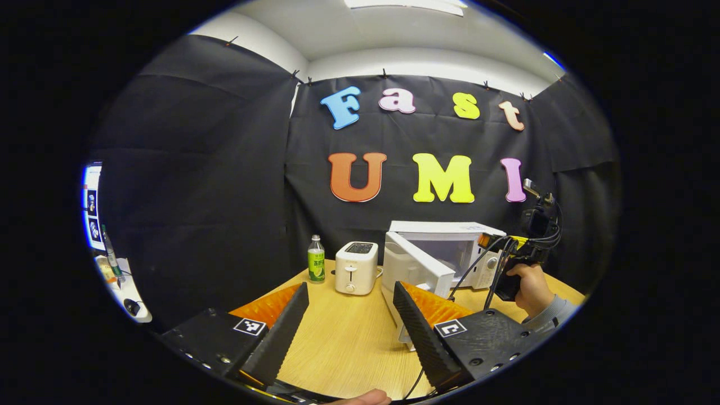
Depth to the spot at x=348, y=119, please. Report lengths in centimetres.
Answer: 93.0
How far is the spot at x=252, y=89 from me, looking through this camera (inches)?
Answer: 25.1
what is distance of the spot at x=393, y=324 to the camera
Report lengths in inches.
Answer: 13.4
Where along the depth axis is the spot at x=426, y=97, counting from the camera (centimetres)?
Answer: 86.6
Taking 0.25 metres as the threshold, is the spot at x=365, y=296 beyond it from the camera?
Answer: Yes
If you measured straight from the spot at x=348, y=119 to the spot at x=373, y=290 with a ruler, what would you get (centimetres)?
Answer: 96.3
